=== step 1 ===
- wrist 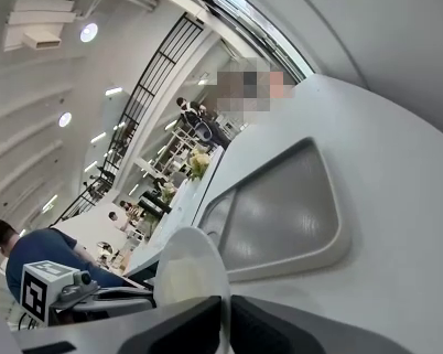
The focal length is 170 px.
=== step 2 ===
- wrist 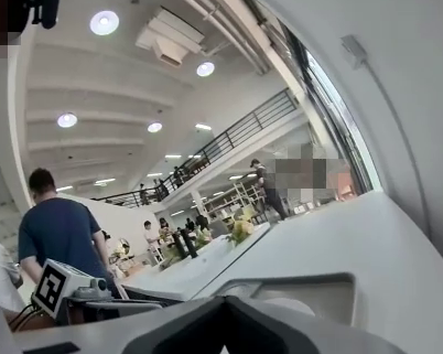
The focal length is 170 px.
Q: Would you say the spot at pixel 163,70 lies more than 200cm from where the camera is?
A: Yes
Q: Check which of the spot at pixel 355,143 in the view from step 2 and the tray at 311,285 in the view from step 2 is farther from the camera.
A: spot at pixel 355,143 in the view from step 2
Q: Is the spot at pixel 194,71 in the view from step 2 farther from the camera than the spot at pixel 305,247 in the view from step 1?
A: Yes
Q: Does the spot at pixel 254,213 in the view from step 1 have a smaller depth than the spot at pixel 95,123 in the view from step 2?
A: Yes
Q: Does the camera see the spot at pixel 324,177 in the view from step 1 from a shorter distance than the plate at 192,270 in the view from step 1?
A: No
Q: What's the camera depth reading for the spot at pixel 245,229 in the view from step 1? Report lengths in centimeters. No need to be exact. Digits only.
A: 27
